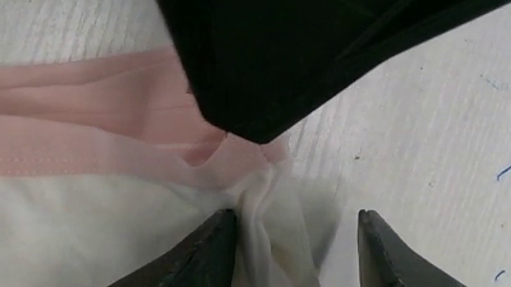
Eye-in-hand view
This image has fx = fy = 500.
The fabric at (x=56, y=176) is located 6.7 centimeters from the end effector's fingertips.
